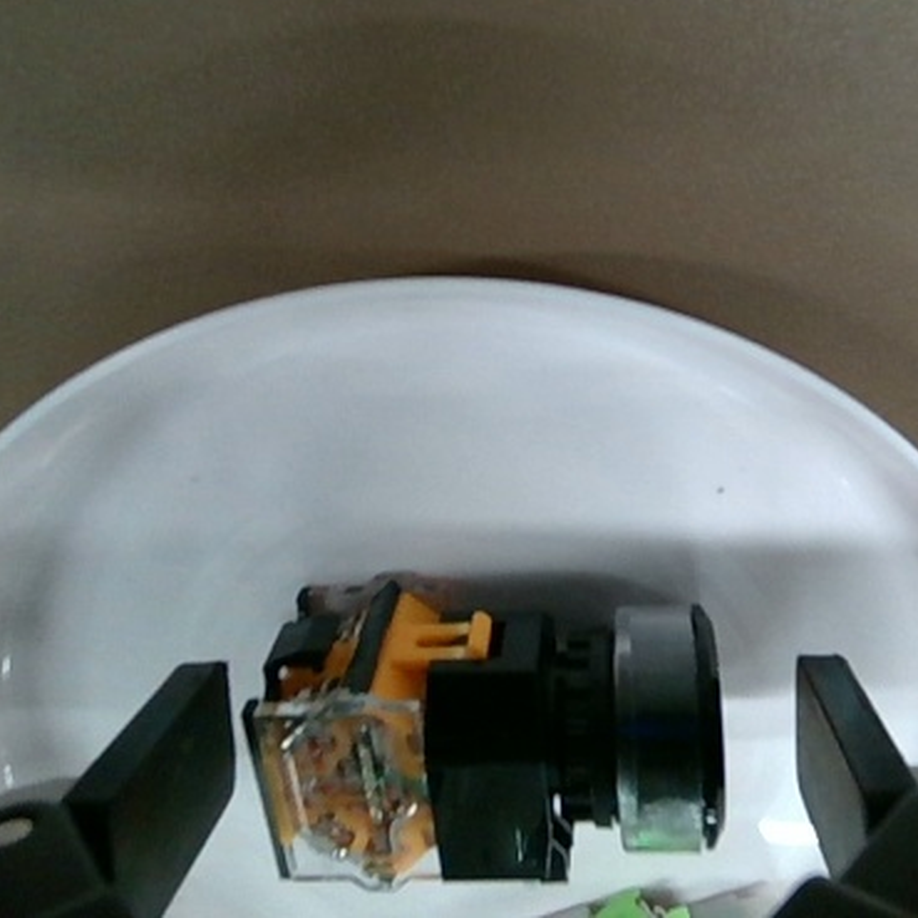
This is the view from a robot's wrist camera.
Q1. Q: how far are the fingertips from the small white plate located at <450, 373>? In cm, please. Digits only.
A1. 5.9

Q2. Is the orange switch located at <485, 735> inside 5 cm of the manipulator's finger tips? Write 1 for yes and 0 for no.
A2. 1

